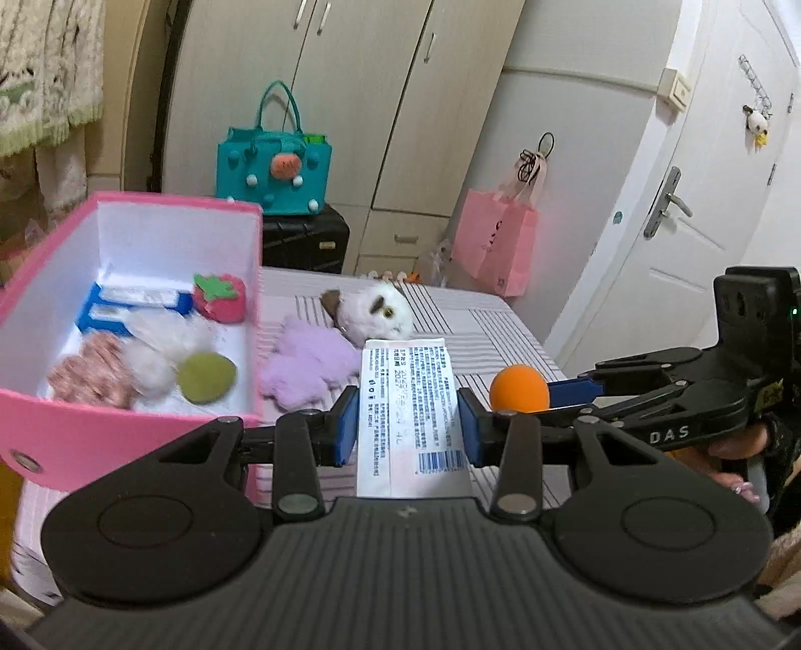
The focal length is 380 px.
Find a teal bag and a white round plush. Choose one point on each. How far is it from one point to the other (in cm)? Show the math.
Teal bag: pixel (276, 170), depth ≈ 82.7 cm
White round plush: pixel (376, 312), depth ≈ 35.7 cm
Gap in the image plane ≈ 44.4 cm
Depth gap = 82.7 − 35.7 = 47.0 cm
Straight-line distance = √(gap in the image plane² + depth gap²) = √(44.4² + 47.0²) = 64.7 cm
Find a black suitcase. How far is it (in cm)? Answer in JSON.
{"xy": [293, 242], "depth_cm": 95.2}
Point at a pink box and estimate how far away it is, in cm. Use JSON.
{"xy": [120, 238], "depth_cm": 32.5}
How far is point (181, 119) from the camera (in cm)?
79.8
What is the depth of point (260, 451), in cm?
8.6
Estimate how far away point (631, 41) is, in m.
0.656
